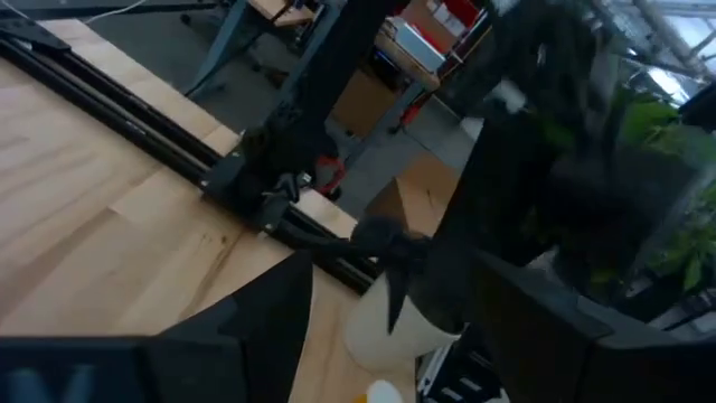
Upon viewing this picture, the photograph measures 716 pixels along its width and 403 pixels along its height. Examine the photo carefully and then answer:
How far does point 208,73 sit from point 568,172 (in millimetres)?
2265

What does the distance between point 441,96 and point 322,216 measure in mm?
4866

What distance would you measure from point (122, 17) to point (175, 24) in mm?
443

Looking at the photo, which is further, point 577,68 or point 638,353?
point 577,68

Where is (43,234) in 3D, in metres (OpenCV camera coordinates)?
(-0.310, 0.029, 0.350)

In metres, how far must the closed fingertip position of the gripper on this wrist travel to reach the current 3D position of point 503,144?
0.176

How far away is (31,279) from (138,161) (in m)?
0.210

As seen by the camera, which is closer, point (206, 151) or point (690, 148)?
point (690, 148)

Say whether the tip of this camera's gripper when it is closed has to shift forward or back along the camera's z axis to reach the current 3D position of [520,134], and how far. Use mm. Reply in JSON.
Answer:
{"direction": "forward", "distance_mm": 134}

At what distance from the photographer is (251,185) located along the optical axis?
522 millimetres

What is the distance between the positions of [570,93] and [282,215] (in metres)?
0.437

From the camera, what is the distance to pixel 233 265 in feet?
1.555

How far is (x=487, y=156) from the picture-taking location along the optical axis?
258 millimetres

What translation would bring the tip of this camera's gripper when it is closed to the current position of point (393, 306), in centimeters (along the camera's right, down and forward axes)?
(1.9, 7.1, 21.4)

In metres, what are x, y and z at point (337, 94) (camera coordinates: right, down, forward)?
(-0.029, -0.138, 0.455)

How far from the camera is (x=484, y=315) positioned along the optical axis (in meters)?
0.093

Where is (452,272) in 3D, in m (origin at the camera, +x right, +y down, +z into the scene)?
(0.071, 0.052, 0.279)

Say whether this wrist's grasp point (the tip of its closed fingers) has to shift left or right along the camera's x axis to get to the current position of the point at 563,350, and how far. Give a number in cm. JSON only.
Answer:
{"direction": "right", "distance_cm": 2.6}

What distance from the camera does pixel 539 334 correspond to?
0.071 m

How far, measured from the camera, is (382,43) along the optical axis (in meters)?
1.996

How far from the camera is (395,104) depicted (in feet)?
7.681

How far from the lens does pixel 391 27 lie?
2055mm

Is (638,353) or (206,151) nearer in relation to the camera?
(638,353)

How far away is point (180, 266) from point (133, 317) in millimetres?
81

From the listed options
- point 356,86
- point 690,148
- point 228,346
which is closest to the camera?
point 228,346

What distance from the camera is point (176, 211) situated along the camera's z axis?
47.5 centimetres

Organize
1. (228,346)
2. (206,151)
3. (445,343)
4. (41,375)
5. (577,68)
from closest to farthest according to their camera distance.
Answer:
(41,375), (228,346), (577,68), (445,343), (206,151)
